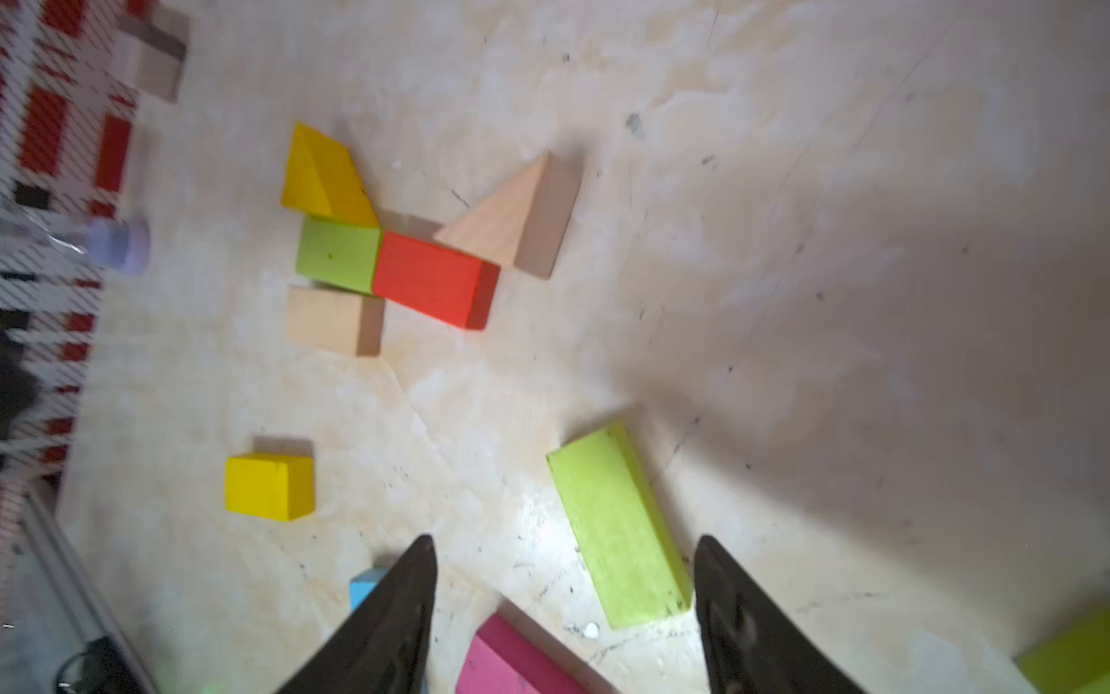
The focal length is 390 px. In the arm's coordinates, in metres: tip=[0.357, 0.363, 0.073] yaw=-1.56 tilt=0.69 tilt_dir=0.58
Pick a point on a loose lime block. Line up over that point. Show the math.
Loose lime block: pixel (618, 529)
Spot straight below the gripper: (613, 509)
Gap right in the picture ≈ 0.001 m
Gap up in the picture ≈ -0.006 m
Picture right, in the arm's axes = (cos(yaw), sin(yaw)) = (cos(-1.56), sin(-1.56)) = (0.011, -1.000)
Picture up, in the arm's axes = (-sin(yaw), cos(yaw)) = (1.000, 0.011)
Move = gap right × picture right + gap up × picture up = 0.001 × (0.011, -1.000) + (-0.006) × (1.000, 0.011) = (-0.006, -0.001) m
Goal = tip + move = (0.357, 0.363) + (-0.006, -0.001) = (0.351, 0.362) m
Distance to move = √((-0.006)² + (-0.001)²) = 0.006 m
Lined up before moving (within 0.02 m)? 0.006 < 0.02, so yes
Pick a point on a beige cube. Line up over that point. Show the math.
Beige cube: pixel (154, 54)
Spot straight below the gripper: (613, 509)
Gap right in the picture ≈ -0.342 m
Gap up in the picture ≈ 0.264 m
Picture right, in the arm's axes = (cos(yaw), sin(yaw)) = (cos(-1.56), sin(-1.56)) = (0.011, -1.000)
Picture up, in the arm's axes = (-sin(yaw), cos(yaw)) = (1.000, 0.011)
Move = gap right × picture right + gap up × picture up = -0.342 × (0.011, -1.000) + 0.264 × (1.000, 0.011) = (0.260, 0.345) m
Goal = tip + move = (0.357, 0.363) + (0.260, 0.345) = (0.617, 0.708) m
Distance to move = √(0.260² + 0.345²) = 0.432 m
Lined up before moving (within 0.02 m)? 0.432 ≥ 0.02, so no
